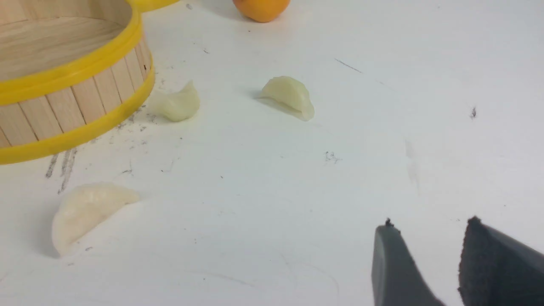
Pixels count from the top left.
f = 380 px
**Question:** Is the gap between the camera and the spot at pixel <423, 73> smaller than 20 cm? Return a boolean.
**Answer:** false

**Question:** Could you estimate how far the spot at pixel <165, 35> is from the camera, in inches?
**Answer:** 18.7 in

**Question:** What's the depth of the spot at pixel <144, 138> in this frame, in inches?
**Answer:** 13.0 in

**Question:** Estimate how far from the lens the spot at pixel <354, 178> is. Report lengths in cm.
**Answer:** 29.1 cm

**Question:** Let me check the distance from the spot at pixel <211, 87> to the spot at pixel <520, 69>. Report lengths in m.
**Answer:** 0.319 m

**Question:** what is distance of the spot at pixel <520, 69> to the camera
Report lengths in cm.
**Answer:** 40.1 cm

